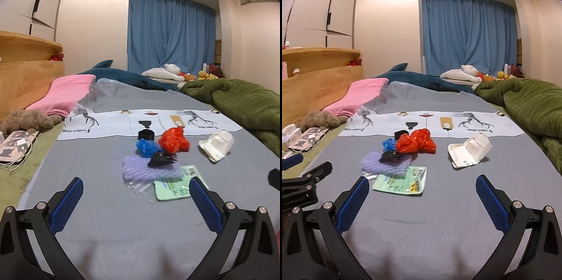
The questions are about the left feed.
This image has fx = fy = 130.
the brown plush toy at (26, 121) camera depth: 16.4in
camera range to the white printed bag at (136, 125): 21.4in
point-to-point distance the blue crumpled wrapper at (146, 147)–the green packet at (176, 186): 5.1in
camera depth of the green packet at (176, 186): 11.1in
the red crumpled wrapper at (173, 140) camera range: 13.3in
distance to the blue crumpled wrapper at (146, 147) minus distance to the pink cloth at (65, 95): -13.8in
